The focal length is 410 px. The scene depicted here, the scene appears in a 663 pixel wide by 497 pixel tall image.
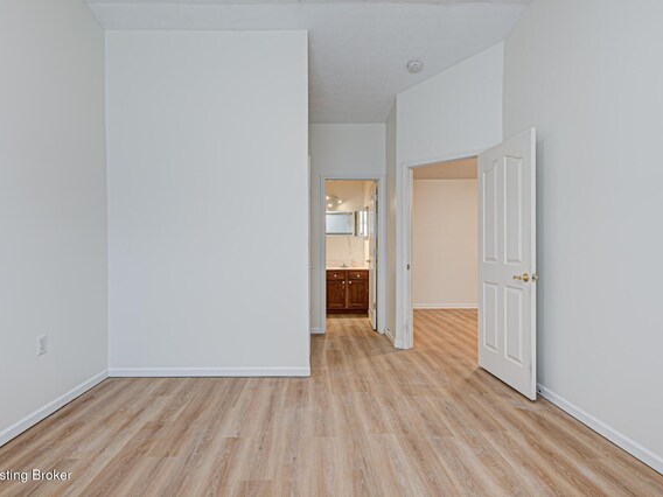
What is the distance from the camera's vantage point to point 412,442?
91.6 inches

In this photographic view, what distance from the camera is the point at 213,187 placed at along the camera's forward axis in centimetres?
343

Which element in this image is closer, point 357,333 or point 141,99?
point 141,99

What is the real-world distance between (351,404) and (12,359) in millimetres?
2113

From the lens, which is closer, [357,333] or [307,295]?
[307,295]

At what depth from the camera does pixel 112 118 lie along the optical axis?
11.2 feet

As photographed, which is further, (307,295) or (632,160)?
(307,295)

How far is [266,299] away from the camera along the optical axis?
137 inches

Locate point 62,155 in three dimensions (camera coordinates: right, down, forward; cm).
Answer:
(-188, -65, 280)

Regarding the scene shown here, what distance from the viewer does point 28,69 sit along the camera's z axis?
248cm

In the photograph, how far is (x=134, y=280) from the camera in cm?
341

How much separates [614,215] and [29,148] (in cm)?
349

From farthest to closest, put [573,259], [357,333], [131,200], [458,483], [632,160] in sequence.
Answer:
[357,333], [131,200], [573,259], [632,160], [458,483]

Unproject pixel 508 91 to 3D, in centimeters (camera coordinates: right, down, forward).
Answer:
(150, -134, 358)

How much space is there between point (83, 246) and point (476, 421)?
303cm

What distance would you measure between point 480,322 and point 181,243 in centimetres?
274

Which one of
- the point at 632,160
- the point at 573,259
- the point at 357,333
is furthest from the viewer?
the point at 357,333

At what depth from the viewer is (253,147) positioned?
3.44 meters

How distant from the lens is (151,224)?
3.41 metres

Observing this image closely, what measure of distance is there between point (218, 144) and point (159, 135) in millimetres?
504

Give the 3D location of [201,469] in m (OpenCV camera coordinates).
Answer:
(-0.64, 1.09, 2.01)

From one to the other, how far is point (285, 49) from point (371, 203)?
293 centimetres

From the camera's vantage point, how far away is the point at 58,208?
108 inches
